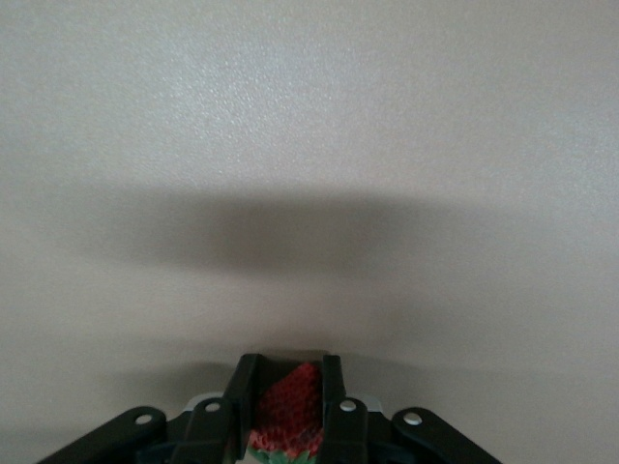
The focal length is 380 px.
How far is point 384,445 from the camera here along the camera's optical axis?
0.345ft

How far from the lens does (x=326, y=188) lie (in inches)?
5.69

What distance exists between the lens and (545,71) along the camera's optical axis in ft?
0.467

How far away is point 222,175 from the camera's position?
0.141 meters

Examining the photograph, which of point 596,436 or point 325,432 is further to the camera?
point 596,436

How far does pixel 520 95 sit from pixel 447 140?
0.109 ft

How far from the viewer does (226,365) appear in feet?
0.506

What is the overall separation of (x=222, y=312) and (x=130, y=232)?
47 mm

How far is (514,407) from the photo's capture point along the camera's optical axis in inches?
6.60

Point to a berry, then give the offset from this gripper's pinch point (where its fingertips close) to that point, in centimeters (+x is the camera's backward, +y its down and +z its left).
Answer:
[290, 401], offset (2.5, -0.1, -0.2)

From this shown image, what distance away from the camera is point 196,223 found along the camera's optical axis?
5.66 inches

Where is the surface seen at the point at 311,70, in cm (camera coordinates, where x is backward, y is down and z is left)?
(-13.7, -6.1, 0.0)

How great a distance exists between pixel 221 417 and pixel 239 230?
0.215 feet

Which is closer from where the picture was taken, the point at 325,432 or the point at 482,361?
the point at 325,432

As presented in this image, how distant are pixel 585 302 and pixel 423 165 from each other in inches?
3.75

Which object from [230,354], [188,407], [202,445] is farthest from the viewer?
[230,354]

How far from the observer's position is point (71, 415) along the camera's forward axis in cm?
15.4

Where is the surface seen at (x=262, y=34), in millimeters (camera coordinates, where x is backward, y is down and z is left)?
(-133, -72, 18)
